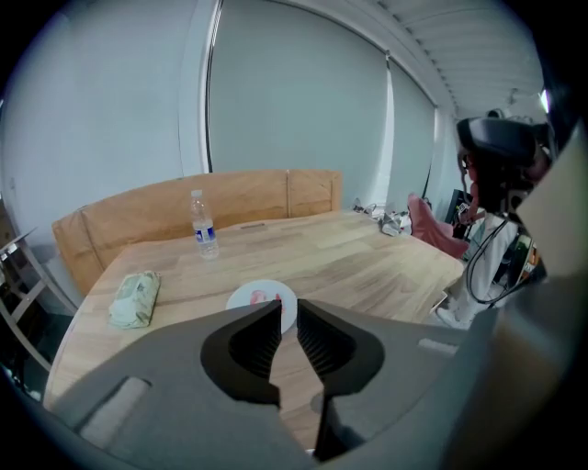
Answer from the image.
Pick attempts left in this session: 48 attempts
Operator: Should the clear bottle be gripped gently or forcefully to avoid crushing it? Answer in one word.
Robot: Gently
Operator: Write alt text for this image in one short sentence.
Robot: A wrist camera view of a gripper over a wooden table with a few items on it.
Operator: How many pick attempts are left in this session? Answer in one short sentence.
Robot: There are 48 attempts left in this session.
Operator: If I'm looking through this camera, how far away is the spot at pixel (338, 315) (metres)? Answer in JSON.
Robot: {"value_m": 0.078}
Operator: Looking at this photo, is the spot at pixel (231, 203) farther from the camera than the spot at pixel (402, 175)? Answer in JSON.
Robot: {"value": false}
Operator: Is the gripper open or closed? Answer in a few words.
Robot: Slightly open, with a narrow gap
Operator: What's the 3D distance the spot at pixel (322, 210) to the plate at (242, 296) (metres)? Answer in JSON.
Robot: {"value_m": 0.789}
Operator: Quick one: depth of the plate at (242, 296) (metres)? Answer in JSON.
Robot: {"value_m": 0.301}
